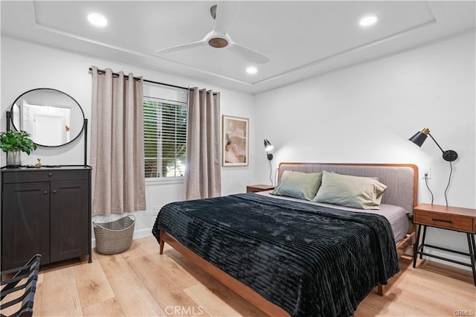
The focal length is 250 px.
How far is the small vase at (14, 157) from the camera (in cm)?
254.5
